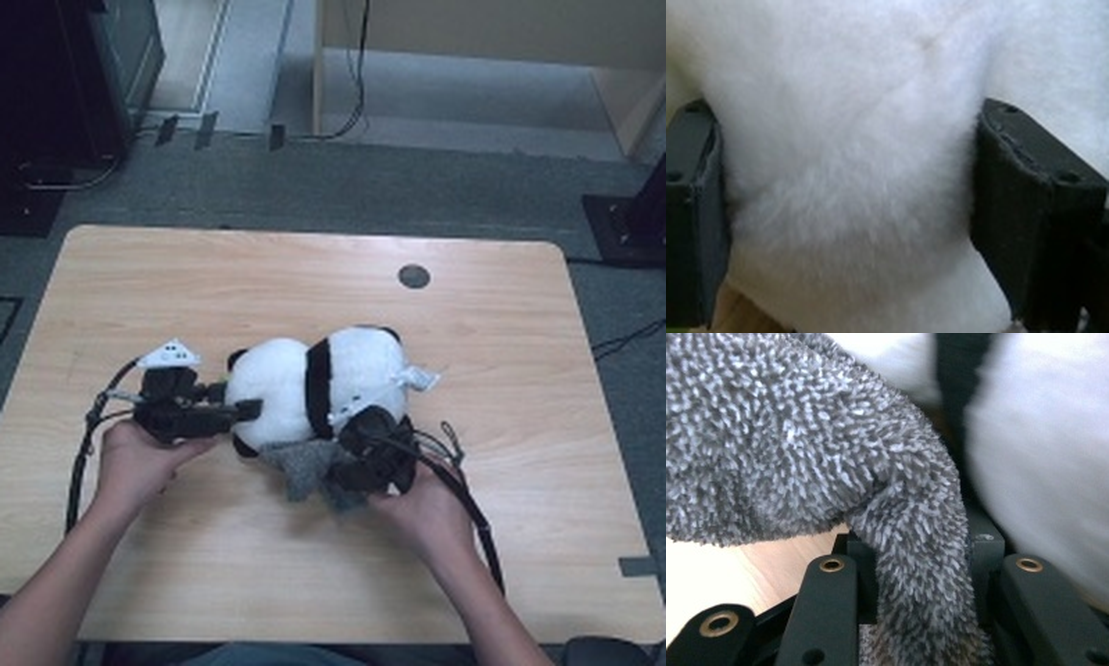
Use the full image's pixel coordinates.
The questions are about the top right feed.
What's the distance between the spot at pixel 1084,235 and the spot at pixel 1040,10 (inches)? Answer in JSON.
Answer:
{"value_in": 2.2}
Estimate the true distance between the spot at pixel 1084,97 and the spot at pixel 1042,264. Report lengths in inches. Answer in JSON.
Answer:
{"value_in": 2.1}
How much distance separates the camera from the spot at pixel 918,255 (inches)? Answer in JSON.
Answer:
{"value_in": 4.1}
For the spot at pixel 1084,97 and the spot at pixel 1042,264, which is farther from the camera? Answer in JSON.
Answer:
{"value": "spot at pixel 1084,97"}
